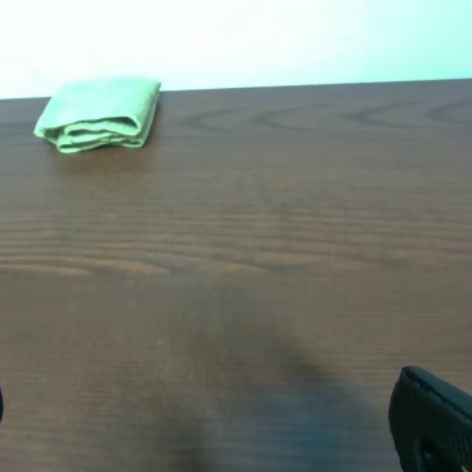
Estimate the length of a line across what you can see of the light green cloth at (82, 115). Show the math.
Physical size: about 12.9 cm
Opposite edges: (38, 120), (153, 109)
Size in the image = sqrt((153 - 38)^2 + (120 - 109)^2) = 116 px
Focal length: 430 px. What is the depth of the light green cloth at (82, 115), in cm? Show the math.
Depth = focal length * physical size / size in the image = 430 * 12.9 / 116 = 47.8 cm
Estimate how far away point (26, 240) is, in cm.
37.0
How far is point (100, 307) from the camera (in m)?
0.308
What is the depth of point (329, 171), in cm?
42.2
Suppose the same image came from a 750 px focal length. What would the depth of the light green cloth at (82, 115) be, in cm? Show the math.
Depth = focal length * physical size / size in the image = 750 * 12.9 / 116 = 83.4 cm
